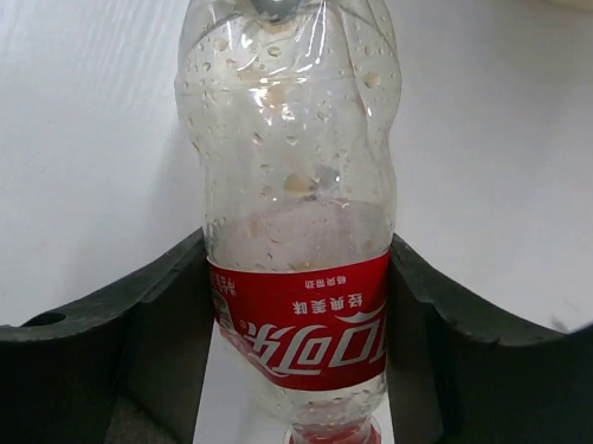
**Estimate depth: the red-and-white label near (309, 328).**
~11.1 centimetres

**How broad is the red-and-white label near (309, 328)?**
~4.4 centimetres

